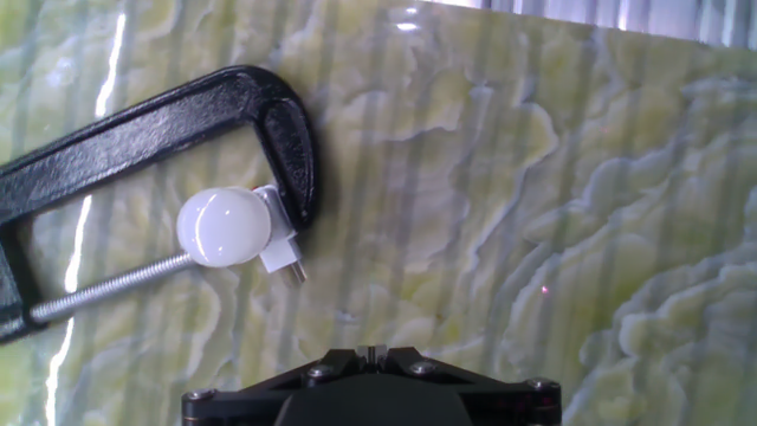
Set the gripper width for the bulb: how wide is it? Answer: 5.5 cm.
